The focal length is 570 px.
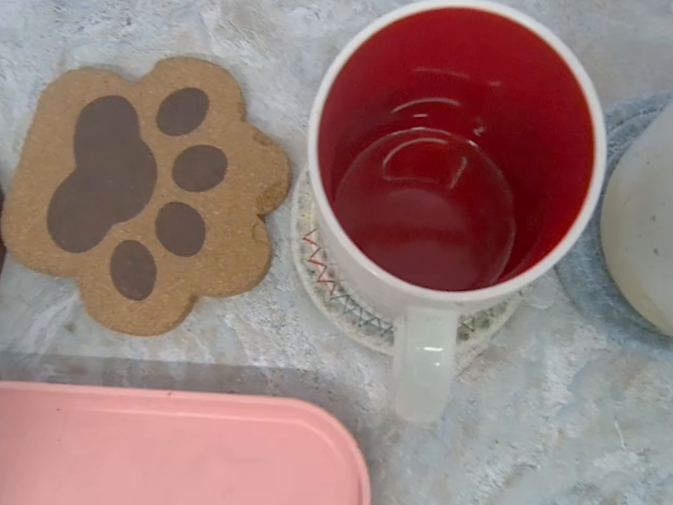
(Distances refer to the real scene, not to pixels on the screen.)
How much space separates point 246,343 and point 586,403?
0.142 metres

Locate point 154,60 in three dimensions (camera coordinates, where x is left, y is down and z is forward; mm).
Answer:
(85, -82, 272)

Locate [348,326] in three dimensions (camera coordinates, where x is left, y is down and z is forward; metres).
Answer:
(-0.004, 0.029, 0.234)

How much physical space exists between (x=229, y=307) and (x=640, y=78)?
0.671ft

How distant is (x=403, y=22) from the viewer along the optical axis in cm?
17.6

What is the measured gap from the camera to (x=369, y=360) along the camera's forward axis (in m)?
0.238

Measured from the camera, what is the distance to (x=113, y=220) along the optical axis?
0.815 feet

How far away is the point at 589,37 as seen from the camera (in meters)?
0.268

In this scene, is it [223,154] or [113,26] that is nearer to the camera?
[223,154]

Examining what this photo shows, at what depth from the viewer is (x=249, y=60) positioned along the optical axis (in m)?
0.271

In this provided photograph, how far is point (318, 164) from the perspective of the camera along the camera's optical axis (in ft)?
0.541

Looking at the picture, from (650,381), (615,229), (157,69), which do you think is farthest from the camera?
(157,69)

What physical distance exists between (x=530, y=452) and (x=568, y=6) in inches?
7.40

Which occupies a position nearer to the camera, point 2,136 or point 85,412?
point 85,412

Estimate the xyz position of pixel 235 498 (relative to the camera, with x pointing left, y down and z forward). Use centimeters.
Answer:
(4.1, 9.3, 22.4)

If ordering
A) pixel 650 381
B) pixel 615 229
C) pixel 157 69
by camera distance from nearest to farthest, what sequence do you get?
pixel 615 229, pixel 650 381, pixel 157 69

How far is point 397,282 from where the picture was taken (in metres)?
0.157

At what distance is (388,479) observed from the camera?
22.7 centimetres

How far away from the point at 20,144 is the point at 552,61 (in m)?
0.227

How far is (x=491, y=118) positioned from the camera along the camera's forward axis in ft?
0.705

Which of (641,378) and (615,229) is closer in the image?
(615,229)

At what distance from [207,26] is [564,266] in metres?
0.190

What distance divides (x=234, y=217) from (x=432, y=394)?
0.390ft
